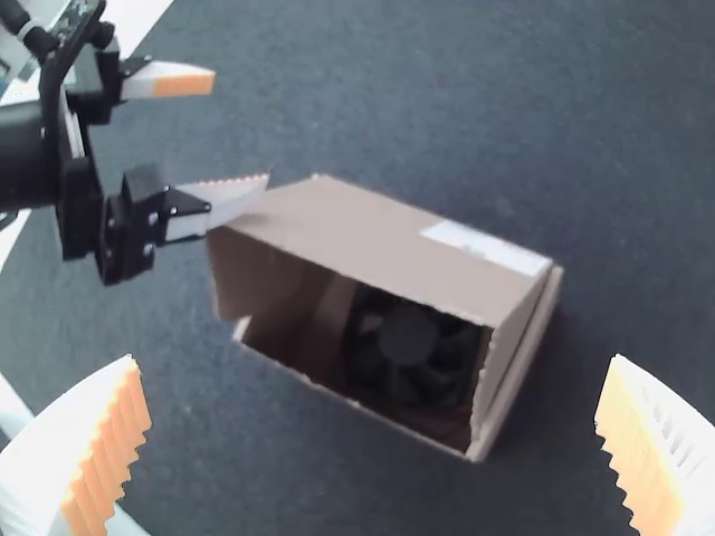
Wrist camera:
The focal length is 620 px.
Q1. I'm trying to tell which is farther from the camera, the surface at (610, 94) or the white rectangular label @ (486, 249).
A1. the surface at (610, 94)

Q2. Could you estimate how far the surface at (649, 98) is from the camera, in inches?
A2. 18.0 in

Q3. What distance is the surface at (202, 200) from the camera at, in inches?
A3. 11.7 in

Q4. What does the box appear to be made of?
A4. It seems to be made of brown cardboard.

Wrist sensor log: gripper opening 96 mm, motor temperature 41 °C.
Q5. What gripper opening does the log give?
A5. 96 mm

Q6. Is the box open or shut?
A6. The box is partly open, with its lid raised so the inside can be seen.

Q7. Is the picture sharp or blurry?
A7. The picture is somewhat soft and blurry.

